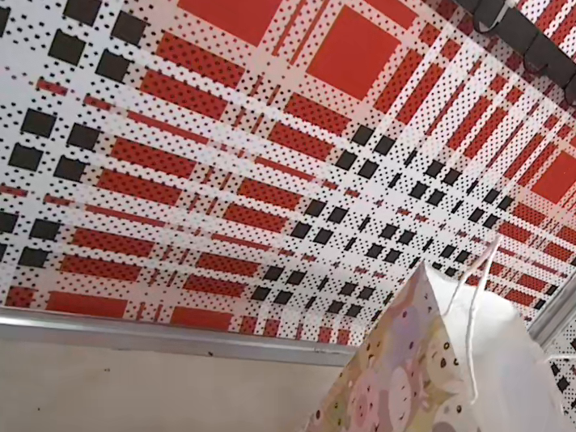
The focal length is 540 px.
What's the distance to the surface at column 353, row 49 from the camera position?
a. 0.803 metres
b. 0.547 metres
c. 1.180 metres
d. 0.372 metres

b

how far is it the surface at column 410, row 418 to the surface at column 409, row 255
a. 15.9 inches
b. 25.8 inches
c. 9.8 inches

a

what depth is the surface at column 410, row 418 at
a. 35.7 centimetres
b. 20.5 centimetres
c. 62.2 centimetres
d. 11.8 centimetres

a

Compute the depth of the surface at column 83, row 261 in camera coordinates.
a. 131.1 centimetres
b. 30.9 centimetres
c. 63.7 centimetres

c

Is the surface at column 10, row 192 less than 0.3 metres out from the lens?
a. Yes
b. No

b

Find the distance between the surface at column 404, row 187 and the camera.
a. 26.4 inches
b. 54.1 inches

a

